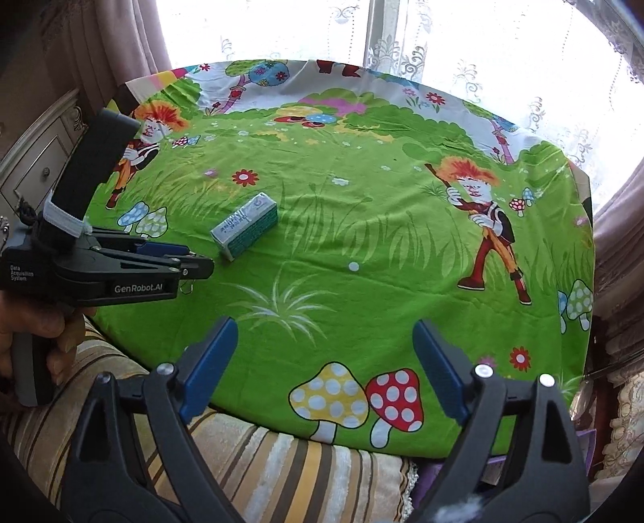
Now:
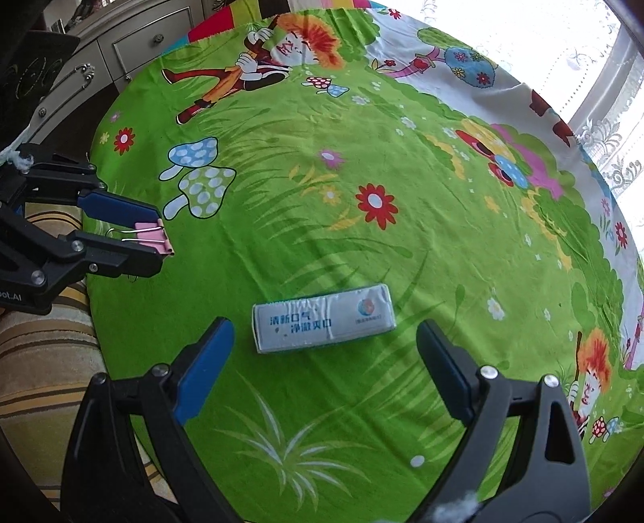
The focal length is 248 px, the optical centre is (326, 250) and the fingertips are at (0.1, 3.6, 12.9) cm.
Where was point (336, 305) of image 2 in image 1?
[244, 209]
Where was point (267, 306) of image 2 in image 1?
[216, 227]
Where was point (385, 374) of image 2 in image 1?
[295, 235]
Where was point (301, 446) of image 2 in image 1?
[280, 295]
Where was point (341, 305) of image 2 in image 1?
[246, 207]
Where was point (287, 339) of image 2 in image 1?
[231, 231]
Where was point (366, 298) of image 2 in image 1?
[255, 200]
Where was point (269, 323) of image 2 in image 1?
[220, 231]
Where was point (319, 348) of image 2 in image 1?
[252, 239]
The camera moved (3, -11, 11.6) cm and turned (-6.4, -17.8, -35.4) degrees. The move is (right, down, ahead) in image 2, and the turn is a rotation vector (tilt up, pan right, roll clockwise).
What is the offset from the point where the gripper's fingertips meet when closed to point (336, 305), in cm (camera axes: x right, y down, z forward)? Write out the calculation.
In image 1: (244, 209)
Lens distortion: small
Without the rotation = (244, 209) rotated by (6.4, 17.8, 35.4) degrees = (365, 166)
Parallax in y = 166 - 305 = -139 px
Pixels from centre = 166 - 250 = -84 px
Depth = (focal length · move down - pixels from centre · move ahead) / parallax = (248 · (-11) - (-84) · 11.6) / (-139) = (-2728 - (-974.4)) / (-139) = -1753.6 / (-139) = 12.6 cm
Right of the camera = (x - centre x) · depth / focal length = (336 - 326) · 12.6 / 248 = 0.5 cm
Down from the camera = (y - centre y) · depth / focal length = (305 - 250) · 12.6 / 248 = 2.8 cm
From the fingertips = (right, down, depth) - fingertips = (0.5, 2.8, 12.6) - (0.1, 3.6, 12.9) = (0.4, -0.8, -0.3) cm
Between the fingers? yes
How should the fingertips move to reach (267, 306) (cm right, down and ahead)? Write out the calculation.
In image 1: (216, 227)
Lens distortion: too large to triangulate
Depth ≈ 11.7 cm
Right of the camera ≈ -2.8 cm
Down from the camera ≈ 2.8 cm
From the fingertips = (right, down, depth) - fingertips = (-2.8, 2.8, 11.7) - (0.1, 3.6, 12.9) = (-2.9, -0.8, -1.2) cm
Between the fingers? maybe
